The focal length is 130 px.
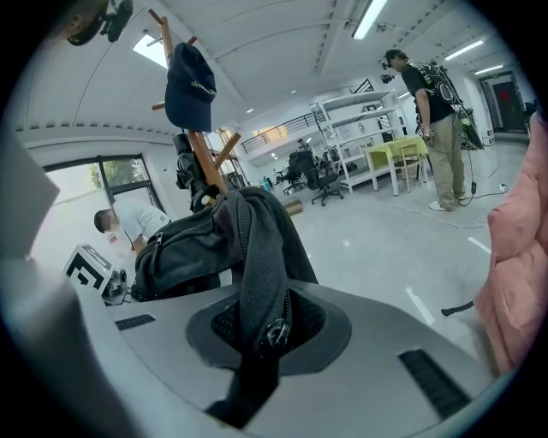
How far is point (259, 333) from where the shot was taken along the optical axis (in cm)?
6.4

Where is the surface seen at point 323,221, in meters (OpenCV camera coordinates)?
(0.734, 0.077, 1.819)

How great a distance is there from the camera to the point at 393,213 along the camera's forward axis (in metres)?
1.190

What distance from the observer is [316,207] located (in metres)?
2.401

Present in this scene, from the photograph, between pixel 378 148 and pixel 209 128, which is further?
pixel 378 148

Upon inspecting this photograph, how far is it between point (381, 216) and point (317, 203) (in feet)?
4.536

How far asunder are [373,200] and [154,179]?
154.19 inches

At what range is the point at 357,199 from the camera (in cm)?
194.3

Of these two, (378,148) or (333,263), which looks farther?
(378,148)

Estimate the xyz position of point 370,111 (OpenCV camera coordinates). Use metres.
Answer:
(1.919, -2.081, 1.757)

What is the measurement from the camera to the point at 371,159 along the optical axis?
171.4 centimetres

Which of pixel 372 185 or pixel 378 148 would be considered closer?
pixel 378 148

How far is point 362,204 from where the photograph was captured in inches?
67.69

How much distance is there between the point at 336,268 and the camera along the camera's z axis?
0.993 metres

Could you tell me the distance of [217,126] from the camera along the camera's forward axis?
9.213 ft

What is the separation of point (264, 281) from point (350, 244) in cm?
135.3

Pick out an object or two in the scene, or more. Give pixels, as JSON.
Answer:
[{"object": "thinner black strap", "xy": [253, 391]}, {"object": "dark blue cap", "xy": [190, 86]}]

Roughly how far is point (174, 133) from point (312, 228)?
12.122 ft
